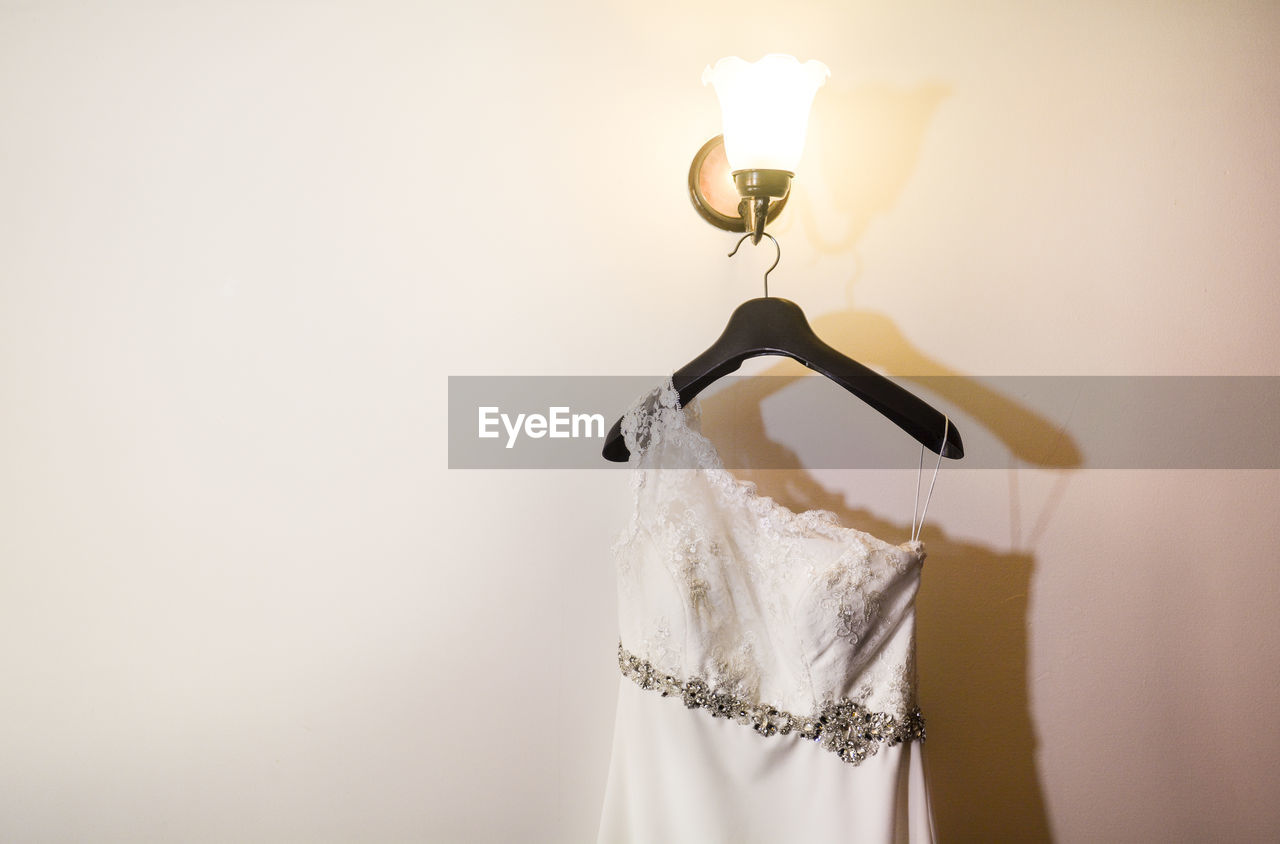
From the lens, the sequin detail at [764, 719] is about 109.7 cm away.
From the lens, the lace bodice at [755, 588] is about 112.5 cm away.
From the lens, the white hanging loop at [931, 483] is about 131.8 cm away.
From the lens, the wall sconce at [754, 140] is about 111.6 cm away.
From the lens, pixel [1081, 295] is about 133.6 cm away.
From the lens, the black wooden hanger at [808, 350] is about 106.6 cm away.
